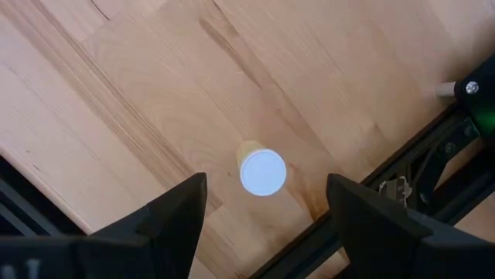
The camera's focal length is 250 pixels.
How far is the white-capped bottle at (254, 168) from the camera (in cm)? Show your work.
Real span: about 2.5 cm
Endpoints: (239, 171), (284, 163)
Apparent span = sqrt((284 - 239)^2 + (171 - 163)^2) = 46 px
Distance = focal length * real span / apparent span = 250 * 2.5 / 46 = 13.6 cm
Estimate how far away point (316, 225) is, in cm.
20.8
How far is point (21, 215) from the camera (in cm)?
18.2
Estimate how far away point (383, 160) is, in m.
0.215
